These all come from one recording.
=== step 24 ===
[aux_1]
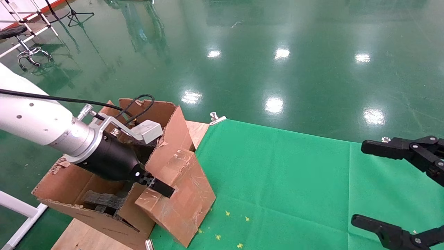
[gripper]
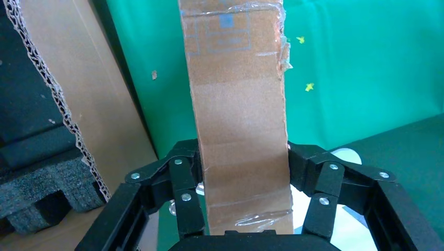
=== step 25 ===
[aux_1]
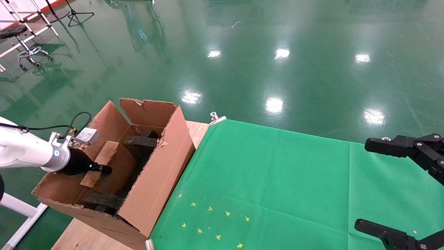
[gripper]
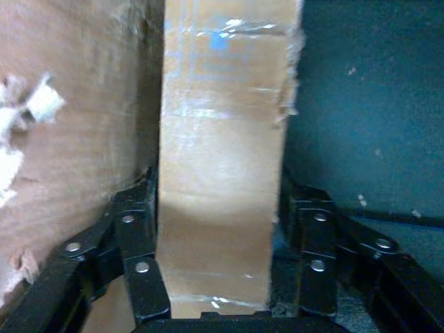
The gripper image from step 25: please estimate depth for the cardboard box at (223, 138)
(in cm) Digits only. 12.5
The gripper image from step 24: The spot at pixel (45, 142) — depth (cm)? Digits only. 33.5
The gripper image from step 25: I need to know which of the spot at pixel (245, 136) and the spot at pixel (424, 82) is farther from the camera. spot at pixel (424, 82)
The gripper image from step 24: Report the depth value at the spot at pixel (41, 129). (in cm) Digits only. 34.1
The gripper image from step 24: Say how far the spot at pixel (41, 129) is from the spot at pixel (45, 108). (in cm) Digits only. 3.4
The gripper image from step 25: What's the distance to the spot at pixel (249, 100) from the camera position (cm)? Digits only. 12.2
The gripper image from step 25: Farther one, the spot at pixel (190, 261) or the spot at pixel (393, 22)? spot at pixel (393, 22)
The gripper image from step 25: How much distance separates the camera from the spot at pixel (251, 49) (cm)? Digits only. 11.9
